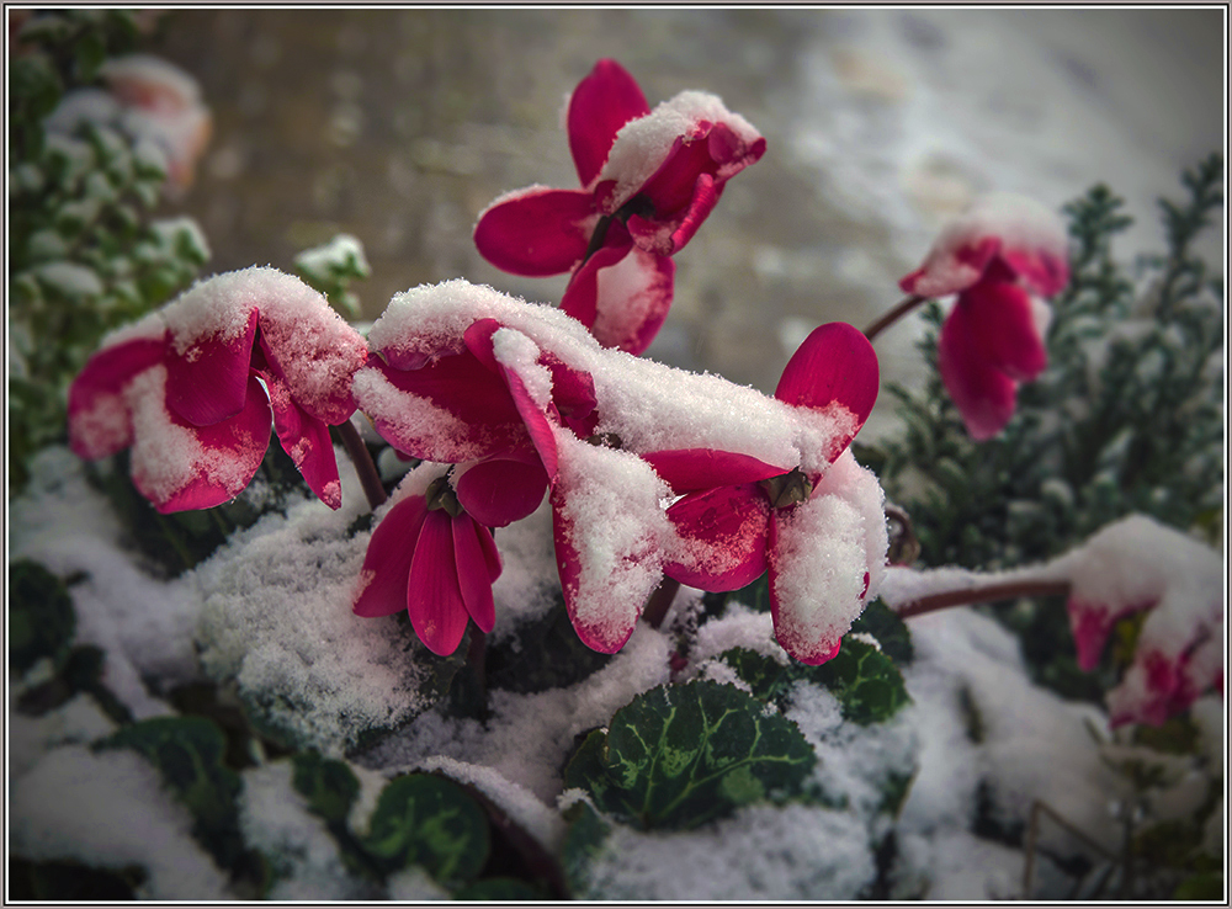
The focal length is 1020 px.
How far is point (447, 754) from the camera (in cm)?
18.5
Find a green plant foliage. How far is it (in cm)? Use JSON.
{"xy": [690, 758], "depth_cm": 17.8}
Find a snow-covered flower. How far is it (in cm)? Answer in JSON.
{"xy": [790, 505], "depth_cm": 15.5}
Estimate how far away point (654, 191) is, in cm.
18.0
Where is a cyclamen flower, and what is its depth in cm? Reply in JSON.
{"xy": [521, 436], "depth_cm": 14.6}
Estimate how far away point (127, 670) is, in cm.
25.7
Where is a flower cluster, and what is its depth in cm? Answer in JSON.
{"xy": [617, 469], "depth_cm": 13.8}
